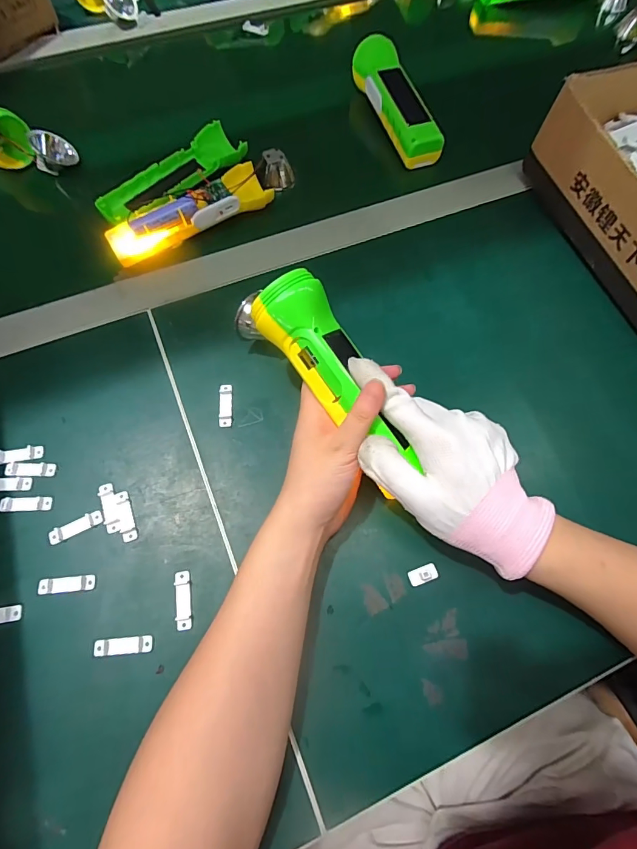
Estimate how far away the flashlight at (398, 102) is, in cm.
45.6
